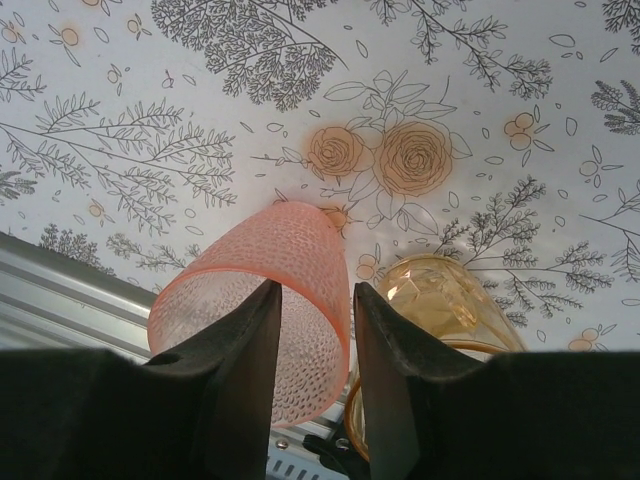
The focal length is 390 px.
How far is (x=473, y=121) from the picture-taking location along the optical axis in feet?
0.625

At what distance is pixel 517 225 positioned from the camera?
210 millimetres

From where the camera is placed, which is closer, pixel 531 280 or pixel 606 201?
pixel 606 201

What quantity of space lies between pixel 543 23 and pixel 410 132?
7.1cm

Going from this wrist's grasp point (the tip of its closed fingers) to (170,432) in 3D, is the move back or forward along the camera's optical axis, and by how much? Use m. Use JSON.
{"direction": "back", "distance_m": 0.100}

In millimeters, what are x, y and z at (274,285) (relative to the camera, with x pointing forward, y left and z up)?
(134, 16, -16)

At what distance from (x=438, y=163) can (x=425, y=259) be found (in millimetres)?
55

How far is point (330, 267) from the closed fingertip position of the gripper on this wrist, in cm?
1.4

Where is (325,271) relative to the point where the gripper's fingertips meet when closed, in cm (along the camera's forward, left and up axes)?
(0.2, -0.3, 0.6)

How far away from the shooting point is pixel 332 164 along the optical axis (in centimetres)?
20.9

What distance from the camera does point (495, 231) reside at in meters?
0.214

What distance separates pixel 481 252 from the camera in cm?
22.0

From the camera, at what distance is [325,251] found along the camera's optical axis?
6.59 inches

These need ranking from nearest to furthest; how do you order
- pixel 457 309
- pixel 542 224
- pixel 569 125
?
pixel 457 309
pixel 569 125
pixel 542 224

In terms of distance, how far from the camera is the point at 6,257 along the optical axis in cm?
26.9

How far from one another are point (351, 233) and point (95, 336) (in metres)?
0.211

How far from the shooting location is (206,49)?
0.632 feet

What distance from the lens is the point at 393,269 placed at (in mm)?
230

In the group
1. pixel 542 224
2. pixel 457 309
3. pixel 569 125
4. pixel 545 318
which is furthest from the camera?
pixel 545 318

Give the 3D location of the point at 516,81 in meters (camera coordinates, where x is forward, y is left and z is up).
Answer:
(0.180, -0.090, 0.073)

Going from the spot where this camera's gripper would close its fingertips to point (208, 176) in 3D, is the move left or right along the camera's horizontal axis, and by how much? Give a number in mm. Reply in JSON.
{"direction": "left", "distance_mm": 62}

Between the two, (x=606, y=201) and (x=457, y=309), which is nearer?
(x=457, y=309)

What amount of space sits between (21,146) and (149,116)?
0.087 metres

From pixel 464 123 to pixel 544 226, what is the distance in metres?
0.072

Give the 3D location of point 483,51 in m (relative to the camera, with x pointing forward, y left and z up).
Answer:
(0.177, -0.073, 0.085)

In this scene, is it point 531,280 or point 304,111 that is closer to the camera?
point 304,111

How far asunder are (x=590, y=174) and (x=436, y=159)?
0.249 feet
